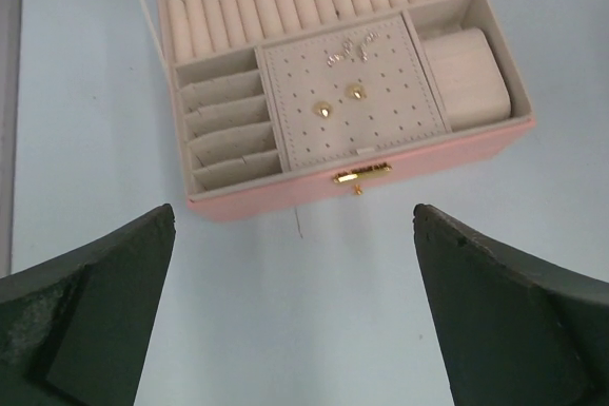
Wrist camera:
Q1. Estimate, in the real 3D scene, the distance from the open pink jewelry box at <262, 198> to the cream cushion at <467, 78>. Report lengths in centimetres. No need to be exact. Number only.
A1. 16

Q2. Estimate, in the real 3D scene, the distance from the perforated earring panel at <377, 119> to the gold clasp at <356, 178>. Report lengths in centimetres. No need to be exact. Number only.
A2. 4

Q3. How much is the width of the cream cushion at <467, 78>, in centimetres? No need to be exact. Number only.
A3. 4

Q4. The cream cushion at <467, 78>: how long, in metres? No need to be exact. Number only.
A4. 0.06

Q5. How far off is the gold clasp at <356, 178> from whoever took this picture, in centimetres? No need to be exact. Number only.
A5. 26

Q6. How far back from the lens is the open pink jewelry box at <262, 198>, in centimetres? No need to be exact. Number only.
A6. 28

